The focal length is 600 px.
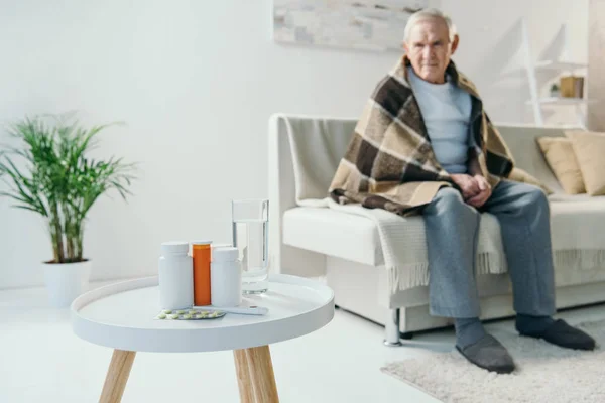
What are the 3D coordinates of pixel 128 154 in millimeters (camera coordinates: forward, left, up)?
(2932, 850, 229)

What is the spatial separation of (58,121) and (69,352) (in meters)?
1.32

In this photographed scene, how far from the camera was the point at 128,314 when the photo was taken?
3.13 ft

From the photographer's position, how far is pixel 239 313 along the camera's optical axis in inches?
36.9

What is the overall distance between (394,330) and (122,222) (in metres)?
1.60

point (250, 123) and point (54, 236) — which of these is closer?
point (54, 236)

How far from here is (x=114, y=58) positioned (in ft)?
9.39

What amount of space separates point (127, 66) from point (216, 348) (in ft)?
7.71

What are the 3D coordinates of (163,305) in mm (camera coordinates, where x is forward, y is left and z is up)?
(981, 227, -171)

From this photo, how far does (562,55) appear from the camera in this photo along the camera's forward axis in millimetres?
4305

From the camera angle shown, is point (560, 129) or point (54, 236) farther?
point (560, 129)

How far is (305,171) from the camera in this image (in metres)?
2.24

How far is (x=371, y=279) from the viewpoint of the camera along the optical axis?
6.57ft

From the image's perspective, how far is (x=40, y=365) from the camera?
1.71 m

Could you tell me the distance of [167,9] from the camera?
2.97 meters

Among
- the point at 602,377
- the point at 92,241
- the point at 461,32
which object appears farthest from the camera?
the point at 461,32

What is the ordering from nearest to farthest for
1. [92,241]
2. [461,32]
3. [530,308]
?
1. [530,308]
2. [92,241]
3. [461,32]

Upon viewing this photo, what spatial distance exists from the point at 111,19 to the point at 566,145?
2.23m

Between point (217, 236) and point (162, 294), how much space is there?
219 cm

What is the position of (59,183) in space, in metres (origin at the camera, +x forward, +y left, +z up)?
(2.34, 0.95, 0.07)

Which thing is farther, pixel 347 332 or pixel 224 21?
pixel 224 21

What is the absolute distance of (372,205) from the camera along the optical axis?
1.92 meters

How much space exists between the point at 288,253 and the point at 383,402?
92 cm
